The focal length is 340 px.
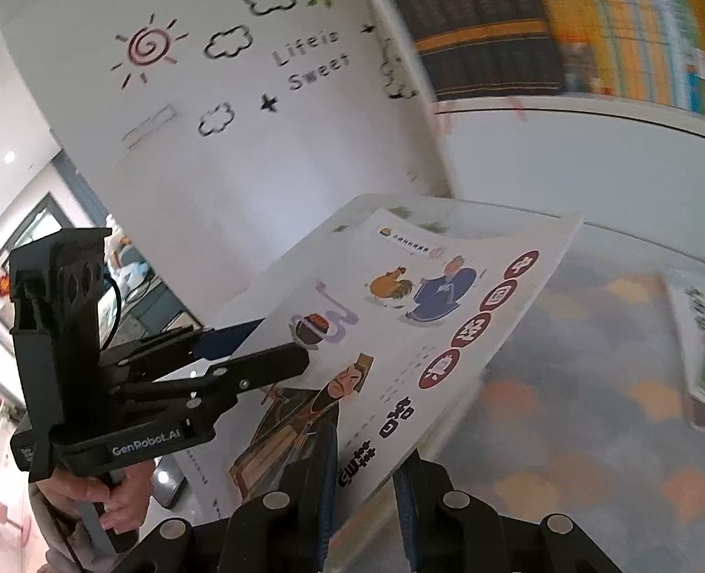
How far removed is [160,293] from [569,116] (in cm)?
161.0

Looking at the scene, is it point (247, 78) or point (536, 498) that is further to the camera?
point (247, 78)

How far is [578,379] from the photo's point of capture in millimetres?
218

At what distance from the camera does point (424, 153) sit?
206.2 centimetres

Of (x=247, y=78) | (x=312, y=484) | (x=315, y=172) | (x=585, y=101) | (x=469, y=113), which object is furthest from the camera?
(x=315, y=172)

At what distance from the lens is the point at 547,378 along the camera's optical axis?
0.229m

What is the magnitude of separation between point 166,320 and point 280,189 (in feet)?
2.690

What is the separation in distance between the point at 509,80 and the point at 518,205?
0.194 metres

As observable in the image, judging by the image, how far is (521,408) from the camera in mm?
215

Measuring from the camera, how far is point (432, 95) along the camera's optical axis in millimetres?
476

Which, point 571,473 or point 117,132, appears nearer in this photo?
point 571,473

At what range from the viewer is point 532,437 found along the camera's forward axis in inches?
7.61

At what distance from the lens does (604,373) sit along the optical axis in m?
0.214

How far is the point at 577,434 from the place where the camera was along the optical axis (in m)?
0.183

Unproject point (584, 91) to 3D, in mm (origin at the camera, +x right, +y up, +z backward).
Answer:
(300, 276, -319)

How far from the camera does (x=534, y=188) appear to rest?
432mm

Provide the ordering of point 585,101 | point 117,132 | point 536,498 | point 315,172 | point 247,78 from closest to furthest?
point 536,498 < point 585,101 < point 117,132 < point 247,78 < point 315,172

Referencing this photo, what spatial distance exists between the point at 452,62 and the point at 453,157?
16.2cm

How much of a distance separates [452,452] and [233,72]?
1644mm

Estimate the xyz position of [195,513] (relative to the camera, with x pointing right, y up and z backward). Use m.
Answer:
(-0.181, -0.248, -0.293)

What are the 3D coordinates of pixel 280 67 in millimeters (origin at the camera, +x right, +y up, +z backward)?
(-336, 1068, -1374)

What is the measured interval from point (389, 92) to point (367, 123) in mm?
271

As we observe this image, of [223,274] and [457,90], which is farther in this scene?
[223,274]
